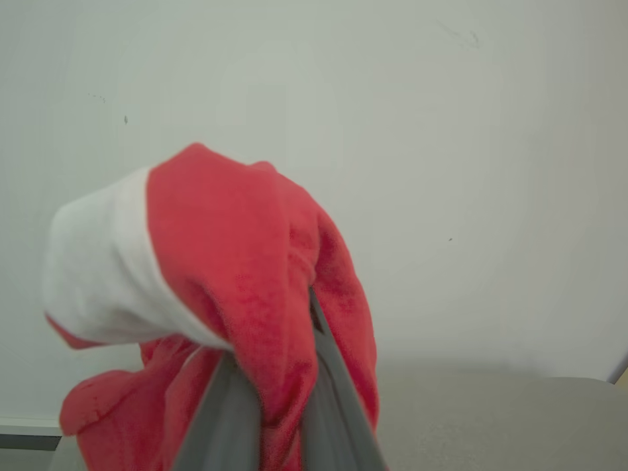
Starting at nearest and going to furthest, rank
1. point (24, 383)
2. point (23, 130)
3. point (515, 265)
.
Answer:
point (23, 130), point (24, 383), point (515, 265)

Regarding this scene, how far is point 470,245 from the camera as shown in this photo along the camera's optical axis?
0.577m

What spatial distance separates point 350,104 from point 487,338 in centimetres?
54.3

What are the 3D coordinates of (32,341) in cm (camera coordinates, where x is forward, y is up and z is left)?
(42.6, -15.7, 42.3)

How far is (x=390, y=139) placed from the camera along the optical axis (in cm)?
48.0

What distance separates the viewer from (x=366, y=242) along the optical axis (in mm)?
523

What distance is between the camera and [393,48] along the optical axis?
1.449 ft

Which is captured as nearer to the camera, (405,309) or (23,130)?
(23,130)

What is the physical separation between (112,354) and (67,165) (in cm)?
28.8

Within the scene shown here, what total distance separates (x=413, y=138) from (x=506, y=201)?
21.2 centimetres

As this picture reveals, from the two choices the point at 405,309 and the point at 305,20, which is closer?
the point at 305,20

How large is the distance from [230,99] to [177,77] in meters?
0.065

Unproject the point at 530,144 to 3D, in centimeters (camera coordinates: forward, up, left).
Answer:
(54.1, 14.5, -34.3)

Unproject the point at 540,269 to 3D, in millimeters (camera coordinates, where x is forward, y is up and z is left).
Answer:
(638, -66, -432)

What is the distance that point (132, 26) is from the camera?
0.358 m

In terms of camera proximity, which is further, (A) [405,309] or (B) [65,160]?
(A) [405,309]

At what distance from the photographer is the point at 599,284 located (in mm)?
701

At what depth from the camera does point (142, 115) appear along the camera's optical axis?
38.6cm

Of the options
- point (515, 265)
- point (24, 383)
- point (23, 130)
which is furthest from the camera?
point (515, 265)

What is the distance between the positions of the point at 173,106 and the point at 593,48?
621 mm

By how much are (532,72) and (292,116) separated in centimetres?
36.6

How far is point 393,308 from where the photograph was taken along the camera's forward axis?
1.901 feet

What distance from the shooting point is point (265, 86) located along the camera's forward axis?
1.360ft
